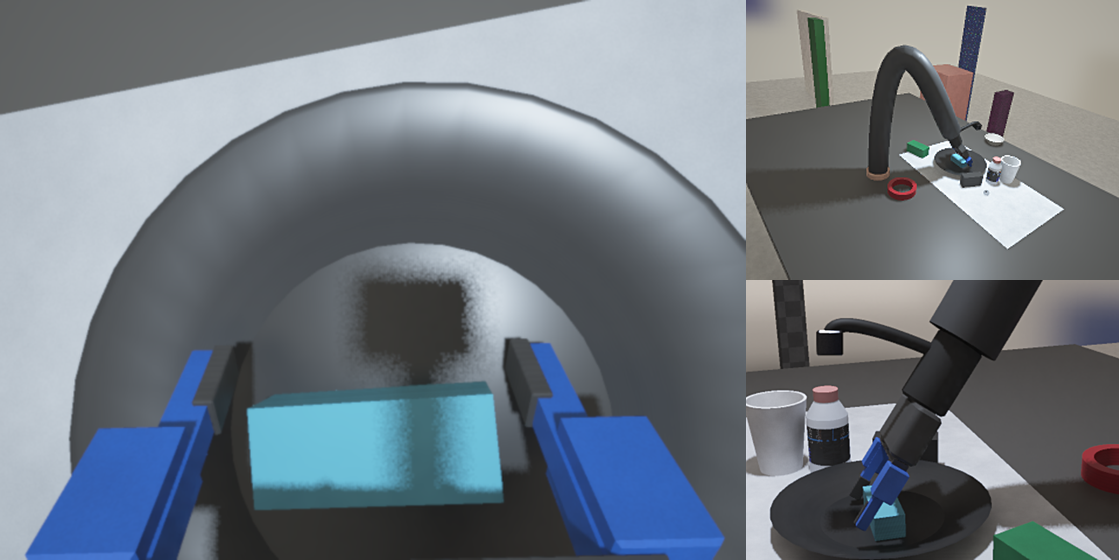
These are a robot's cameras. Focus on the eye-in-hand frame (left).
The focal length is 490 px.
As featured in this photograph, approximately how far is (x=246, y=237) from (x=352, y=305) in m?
0.044

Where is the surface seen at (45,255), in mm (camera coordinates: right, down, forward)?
(-130, -10, 194)

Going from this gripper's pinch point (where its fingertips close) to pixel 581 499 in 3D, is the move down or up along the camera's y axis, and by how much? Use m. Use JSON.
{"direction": "down", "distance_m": 0.023}

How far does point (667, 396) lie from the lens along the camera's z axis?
0.494 ft

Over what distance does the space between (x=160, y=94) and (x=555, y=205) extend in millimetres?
153

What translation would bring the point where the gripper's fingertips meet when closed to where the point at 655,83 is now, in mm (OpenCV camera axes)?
(95, -90, 10)

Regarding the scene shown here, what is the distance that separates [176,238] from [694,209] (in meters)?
0.160

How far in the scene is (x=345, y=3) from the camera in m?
0.184

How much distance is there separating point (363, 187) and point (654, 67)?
106 mm

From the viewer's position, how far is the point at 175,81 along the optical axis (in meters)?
0.190

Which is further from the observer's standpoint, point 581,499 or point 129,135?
point 129,135

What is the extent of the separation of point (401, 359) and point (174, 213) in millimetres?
91

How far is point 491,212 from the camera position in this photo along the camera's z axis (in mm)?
162

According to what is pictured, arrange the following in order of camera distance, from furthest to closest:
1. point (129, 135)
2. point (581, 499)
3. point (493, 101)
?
point (129, 135) > point (493, 101) > point (581, 499)

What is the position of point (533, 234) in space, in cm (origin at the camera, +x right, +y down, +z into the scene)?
(5.2, -1.5, 16.0)

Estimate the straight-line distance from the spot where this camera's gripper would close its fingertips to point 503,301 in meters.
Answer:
0.048

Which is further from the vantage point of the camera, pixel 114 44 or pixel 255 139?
pixel 114 44

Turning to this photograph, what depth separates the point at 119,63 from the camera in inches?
7.73

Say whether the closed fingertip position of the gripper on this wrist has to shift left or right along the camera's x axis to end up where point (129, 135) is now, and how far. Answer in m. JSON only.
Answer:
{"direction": "left", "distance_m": 0.095}

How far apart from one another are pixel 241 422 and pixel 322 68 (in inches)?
5.23

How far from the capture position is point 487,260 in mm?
166

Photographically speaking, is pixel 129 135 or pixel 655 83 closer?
pixel 655 83

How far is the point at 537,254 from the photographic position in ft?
0.526

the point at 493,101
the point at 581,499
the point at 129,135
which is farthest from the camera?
the point at 129,135

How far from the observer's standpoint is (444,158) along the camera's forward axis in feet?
0.520

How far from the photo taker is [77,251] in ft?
0.631

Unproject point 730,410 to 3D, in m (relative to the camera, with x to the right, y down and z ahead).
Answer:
(0.104, 0.038, 0.142)
